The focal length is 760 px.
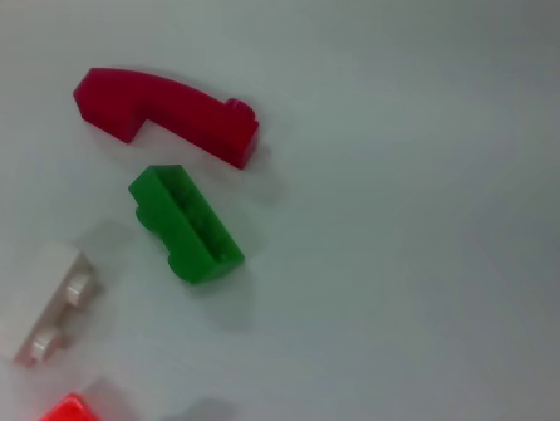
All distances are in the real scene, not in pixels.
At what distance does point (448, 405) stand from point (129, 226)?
9.6 centimetres

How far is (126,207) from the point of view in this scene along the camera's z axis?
0.21m

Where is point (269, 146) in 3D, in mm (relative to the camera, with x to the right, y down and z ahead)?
(-3, -18, 215)

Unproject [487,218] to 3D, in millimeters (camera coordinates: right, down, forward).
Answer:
(57, 2, 213)

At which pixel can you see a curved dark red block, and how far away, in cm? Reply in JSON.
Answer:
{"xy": [166, 117], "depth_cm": 20.6}

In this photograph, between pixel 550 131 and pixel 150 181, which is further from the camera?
pixel 550 131

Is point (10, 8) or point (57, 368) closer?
point (57, 368)

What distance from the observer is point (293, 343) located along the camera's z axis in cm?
19.9

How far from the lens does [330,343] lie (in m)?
0.20

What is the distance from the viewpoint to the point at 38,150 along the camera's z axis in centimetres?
21.0

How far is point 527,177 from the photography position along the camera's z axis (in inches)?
8.55

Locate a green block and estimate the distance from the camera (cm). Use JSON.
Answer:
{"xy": [187, 225], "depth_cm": 19.1}

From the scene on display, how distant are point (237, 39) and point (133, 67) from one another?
3.2 cm

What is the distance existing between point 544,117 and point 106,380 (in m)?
0.14

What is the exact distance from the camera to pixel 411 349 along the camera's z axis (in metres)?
0.20

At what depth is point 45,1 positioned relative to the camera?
0.736ft

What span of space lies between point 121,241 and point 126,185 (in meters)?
0.02

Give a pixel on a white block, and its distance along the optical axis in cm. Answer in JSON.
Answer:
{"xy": [45, 307], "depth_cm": 18.3}

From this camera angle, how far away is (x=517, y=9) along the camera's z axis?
0.765 ft
